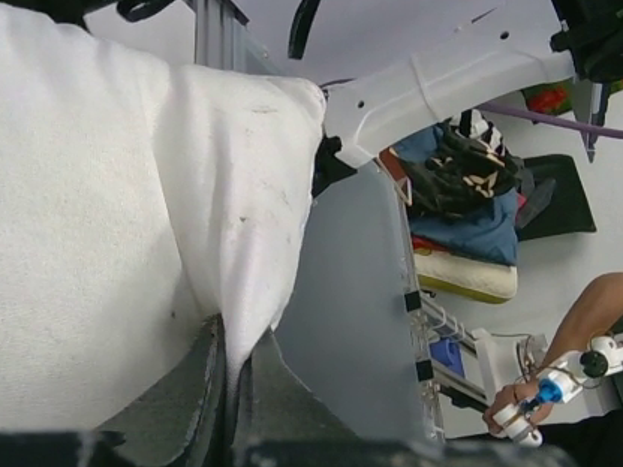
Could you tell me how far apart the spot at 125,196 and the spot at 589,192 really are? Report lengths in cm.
They're about 253.3 centimetres apart.
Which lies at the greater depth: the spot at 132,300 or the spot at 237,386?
The spot at 132,300, by depth.
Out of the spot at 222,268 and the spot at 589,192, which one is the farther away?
Probably the spot at 589,192.
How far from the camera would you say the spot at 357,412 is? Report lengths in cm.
Estimated at 71.1 centimetres.
